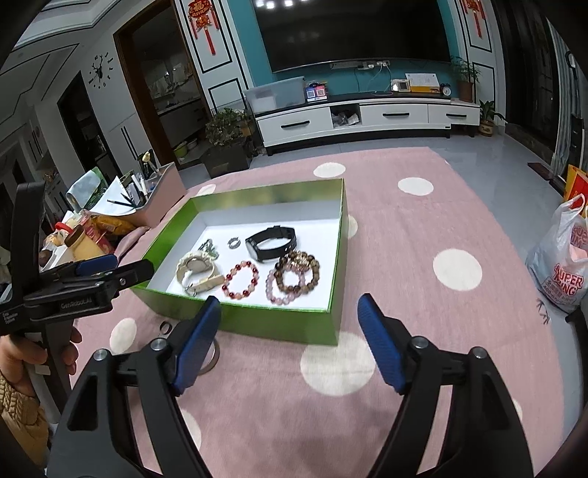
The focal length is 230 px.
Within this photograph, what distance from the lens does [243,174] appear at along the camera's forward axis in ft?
1.821

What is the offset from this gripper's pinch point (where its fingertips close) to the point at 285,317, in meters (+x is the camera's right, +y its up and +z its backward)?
(-0.006, -0.029, -0.051)

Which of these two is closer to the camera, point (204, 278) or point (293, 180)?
point (204, 278)

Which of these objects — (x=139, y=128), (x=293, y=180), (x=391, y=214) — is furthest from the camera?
(x=139, y=128)

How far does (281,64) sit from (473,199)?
74.67 inches

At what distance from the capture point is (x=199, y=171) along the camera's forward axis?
212.0cm

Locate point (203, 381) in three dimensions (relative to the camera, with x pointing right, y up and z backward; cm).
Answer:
(-9.7, -15.8, -20.2)

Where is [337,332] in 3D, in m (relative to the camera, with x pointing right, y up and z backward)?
(0.045, -0.090, -0.201)

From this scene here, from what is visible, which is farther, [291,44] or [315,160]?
[291,44]

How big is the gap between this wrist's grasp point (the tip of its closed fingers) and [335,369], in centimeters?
11.4

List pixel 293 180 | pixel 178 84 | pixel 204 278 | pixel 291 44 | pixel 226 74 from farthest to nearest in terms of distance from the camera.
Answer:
pixel 178 84 → pixel 226 74 → pixel 291 44 → pixel 293 180 → pixel 204 278

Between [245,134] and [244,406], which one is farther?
[245,134]

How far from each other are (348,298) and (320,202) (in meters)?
0.153

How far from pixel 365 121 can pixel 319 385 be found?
183.6 centimetres

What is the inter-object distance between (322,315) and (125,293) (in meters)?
0.390

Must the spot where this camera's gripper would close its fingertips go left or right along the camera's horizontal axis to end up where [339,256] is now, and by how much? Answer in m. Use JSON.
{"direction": "right", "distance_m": 0.043}

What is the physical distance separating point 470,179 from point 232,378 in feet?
5.053

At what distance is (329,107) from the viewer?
152.2 centimetres

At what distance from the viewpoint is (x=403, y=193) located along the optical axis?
362 millimetres

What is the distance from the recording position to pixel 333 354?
201 mm

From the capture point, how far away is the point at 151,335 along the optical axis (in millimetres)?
260

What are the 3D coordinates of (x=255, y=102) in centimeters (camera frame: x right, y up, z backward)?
(-28.4, 109.4, -156.4)

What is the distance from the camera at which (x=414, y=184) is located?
0.375m

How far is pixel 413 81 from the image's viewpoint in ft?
4.696

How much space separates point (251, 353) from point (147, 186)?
0.542m

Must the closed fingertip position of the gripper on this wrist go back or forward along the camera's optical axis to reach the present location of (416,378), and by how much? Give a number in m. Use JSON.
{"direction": "back", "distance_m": 0.075}

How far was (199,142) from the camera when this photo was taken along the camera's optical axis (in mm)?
3278
